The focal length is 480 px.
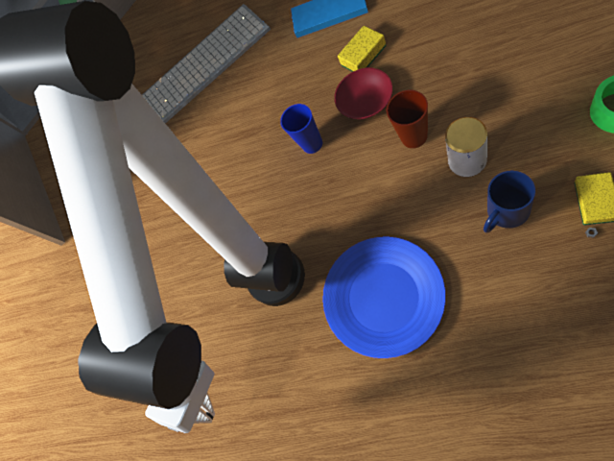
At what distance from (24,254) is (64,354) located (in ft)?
1.09

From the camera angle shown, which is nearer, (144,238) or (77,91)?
(77,91)

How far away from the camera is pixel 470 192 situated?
3.148ft

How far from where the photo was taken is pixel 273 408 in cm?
94.4

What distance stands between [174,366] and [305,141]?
2.059 ft

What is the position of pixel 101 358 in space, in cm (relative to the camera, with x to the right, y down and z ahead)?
(-22.9, 14.3, 53.9)

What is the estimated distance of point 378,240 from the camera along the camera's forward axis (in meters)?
0.97

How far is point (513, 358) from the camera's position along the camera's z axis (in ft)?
2.75

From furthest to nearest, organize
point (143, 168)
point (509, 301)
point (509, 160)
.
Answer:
point (509, 160) > point (509, 301) > point (143, 168)

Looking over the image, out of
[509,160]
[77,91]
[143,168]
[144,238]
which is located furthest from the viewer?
[509,160]

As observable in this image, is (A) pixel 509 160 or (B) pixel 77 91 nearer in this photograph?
(B) pixel 77 91

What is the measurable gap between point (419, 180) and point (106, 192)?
2.198 ft

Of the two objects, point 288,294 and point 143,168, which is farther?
point 288,294

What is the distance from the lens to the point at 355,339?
922 mm

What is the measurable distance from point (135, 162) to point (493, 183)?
0.61 meters

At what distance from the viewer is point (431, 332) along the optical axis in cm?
87.4

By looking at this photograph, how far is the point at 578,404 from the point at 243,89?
994 millimetres

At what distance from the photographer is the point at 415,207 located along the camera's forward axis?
3.235 ft

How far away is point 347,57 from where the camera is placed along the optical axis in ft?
3.68

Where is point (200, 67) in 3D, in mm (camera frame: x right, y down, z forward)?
(-284, -435, 1296)

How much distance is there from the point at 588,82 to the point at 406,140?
1.212ft

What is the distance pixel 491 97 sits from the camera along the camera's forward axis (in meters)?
1.01

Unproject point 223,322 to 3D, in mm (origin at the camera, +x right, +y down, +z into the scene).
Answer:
(-181, 197, 1042)
